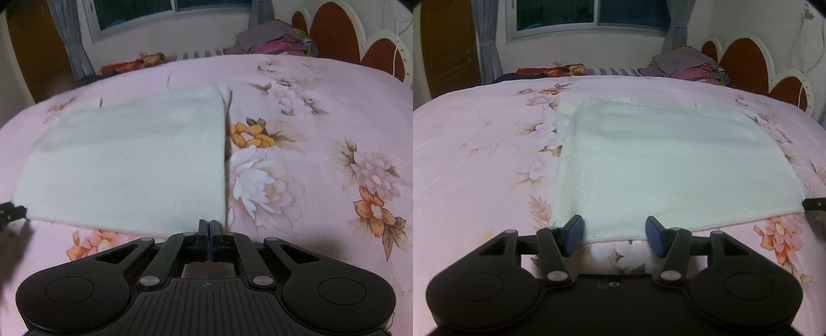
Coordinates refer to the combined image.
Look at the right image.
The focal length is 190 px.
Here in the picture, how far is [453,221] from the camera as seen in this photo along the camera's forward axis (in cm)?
13.9

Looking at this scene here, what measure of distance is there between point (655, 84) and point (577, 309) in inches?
20.42

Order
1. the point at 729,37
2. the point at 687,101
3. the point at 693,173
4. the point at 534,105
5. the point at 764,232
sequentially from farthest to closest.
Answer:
1. the point at 729,37
2. the point at 687,101
3. the point at 534,105
4. the point at 693,173
5. the point at 764,232

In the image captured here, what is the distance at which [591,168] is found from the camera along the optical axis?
20.7 cm

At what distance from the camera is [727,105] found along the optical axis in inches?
16.63

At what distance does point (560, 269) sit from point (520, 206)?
121 mm

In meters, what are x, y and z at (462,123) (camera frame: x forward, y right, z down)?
(0.276, -0.304, -0.104)

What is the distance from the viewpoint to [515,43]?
133.0cm

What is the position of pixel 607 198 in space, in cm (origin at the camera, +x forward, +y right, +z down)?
(17.8, -0.8, 2.1)

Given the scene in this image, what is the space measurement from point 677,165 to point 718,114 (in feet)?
0.757

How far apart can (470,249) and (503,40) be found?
6.658 ft

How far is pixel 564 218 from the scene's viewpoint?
15.8 cm

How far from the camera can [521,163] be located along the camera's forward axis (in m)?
0.208

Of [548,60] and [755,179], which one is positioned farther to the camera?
[548,60]

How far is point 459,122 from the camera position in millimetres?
279

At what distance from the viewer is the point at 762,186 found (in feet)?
0.667

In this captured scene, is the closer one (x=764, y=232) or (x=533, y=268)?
(x=533, y=268)
